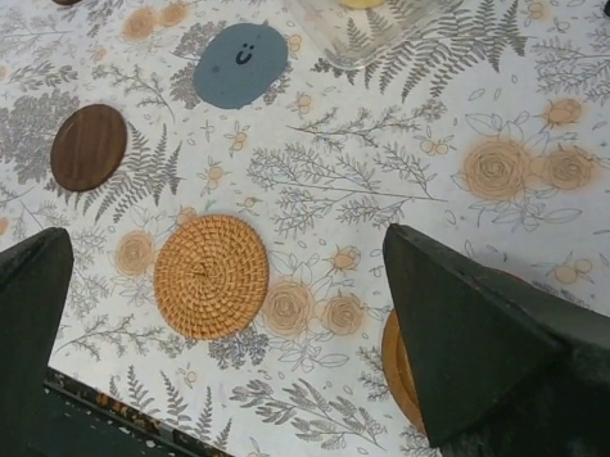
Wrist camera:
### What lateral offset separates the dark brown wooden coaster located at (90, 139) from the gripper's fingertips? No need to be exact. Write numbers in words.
Thirteen centimetres left.

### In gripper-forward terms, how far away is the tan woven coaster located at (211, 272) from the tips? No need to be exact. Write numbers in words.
Thirteen centimetres.

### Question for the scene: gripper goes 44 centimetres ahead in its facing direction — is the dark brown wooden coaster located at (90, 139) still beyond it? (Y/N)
N.

